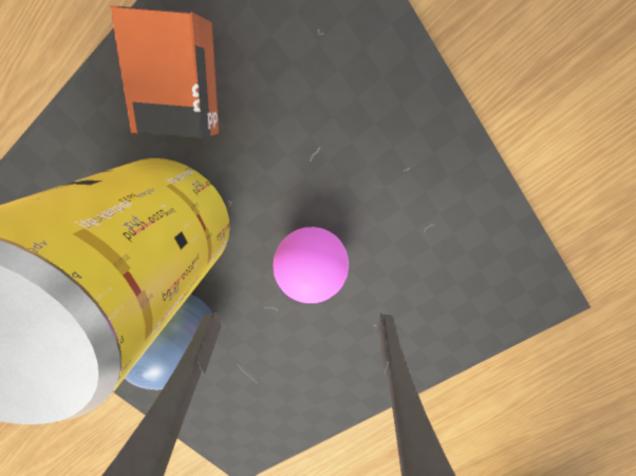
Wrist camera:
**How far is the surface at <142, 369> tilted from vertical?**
~82 degrees

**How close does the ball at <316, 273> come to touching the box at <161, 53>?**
~2.6in

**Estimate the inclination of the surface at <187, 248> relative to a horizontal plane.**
~90 degrees

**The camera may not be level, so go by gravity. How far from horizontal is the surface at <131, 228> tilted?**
~90 degrees

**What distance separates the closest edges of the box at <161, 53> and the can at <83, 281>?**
~0.6in

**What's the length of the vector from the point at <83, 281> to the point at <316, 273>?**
~3.7in

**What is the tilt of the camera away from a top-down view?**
~25 degrees

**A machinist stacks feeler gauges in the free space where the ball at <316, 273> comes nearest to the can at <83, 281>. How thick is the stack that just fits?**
~1.2in

